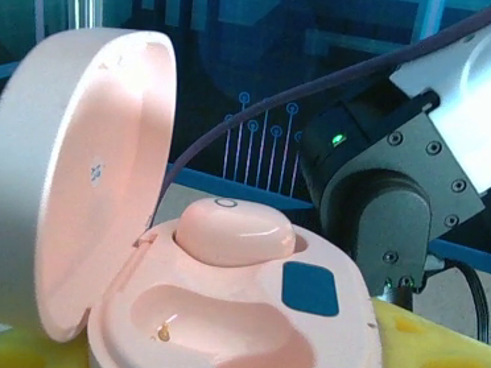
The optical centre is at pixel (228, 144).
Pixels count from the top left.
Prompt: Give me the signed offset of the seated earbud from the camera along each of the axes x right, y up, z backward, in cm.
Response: [0.0, -1.5, -8.7]

